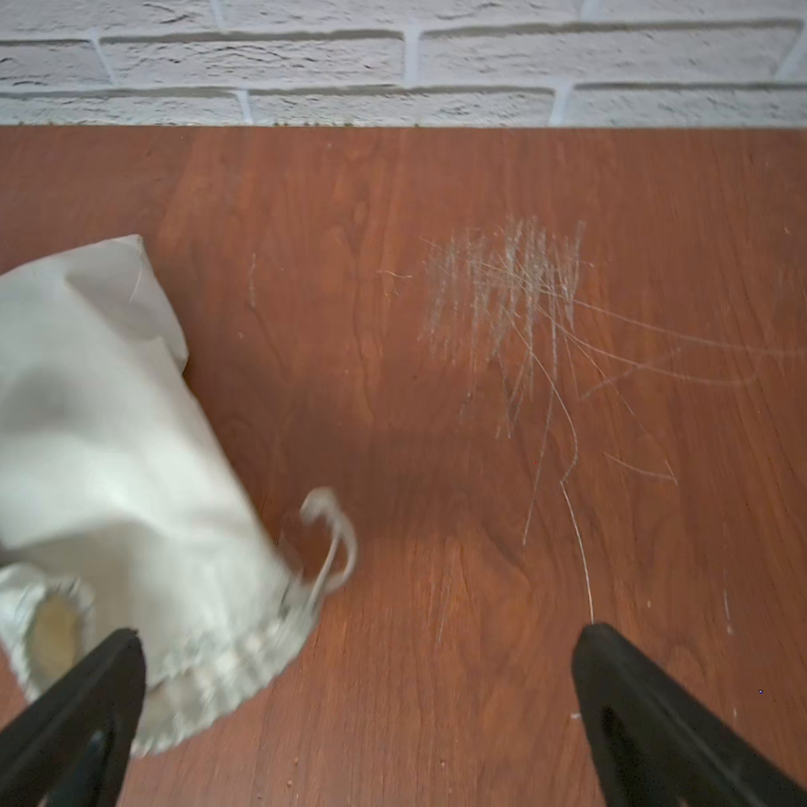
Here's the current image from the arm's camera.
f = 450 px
Check whether the drawstring at (321, 508) sits less than 30 centimetres away from the jaw tips. Format: JSON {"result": true}
Check whether the soft cream cloth soil bag at (92, 491) sits less than 35 centimetres away from the jaw tips. Format: JSON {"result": true}
